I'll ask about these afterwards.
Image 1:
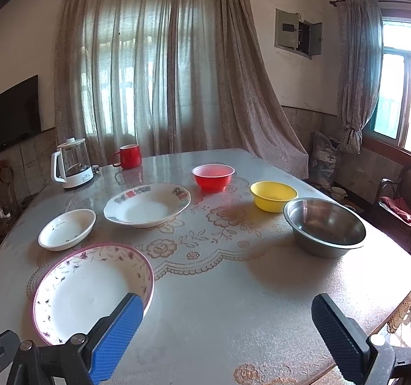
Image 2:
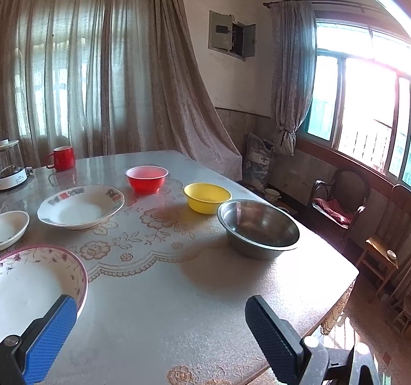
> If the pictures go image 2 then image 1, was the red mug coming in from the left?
yes
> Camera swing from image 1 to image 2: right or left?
right
